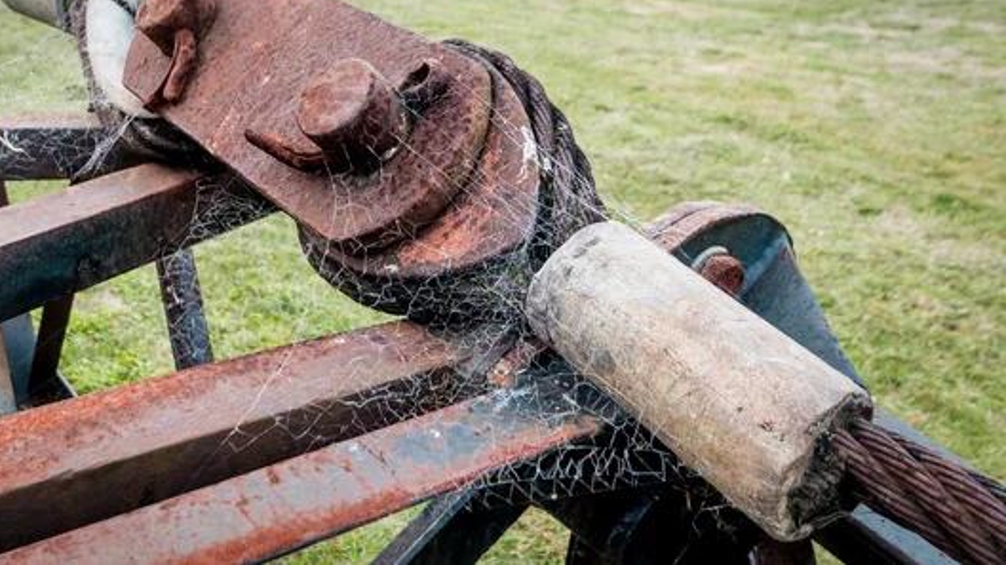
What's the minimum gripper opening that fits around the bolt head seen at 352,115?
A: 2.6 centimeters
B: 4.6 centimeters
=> B
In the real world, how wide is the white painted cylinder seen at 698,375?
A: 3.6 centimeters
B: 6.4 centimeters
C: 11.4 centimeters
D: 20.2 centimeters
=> B
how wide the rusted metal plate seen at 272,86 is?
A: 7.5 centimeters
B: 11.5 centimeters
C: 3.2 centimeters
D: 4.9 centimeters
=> B
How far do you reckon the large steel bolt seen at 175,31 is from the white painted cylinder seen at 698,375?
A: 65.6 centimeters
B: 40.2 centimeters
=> B
